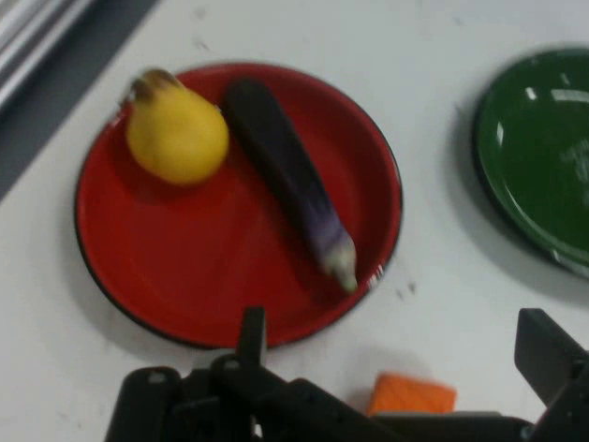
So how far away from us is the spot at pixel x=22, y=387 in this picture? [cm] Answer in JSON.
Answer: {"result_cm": 38.4}
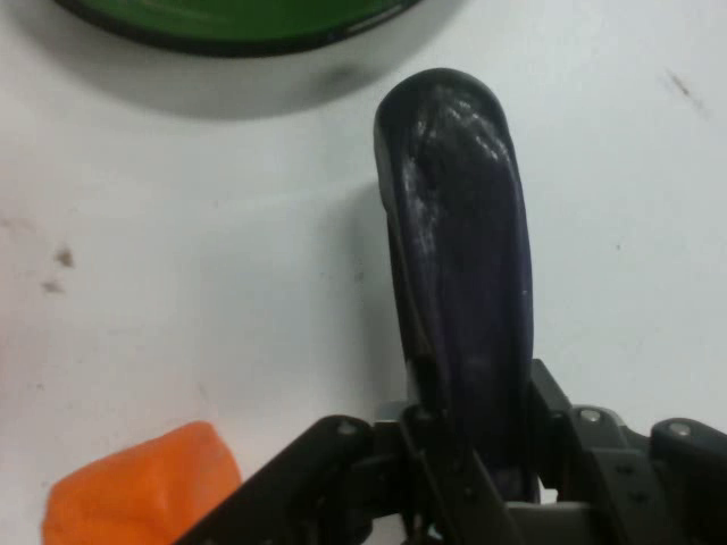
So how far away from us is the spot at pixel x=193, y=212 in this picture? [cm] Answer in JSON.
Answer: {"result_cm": 26.5}
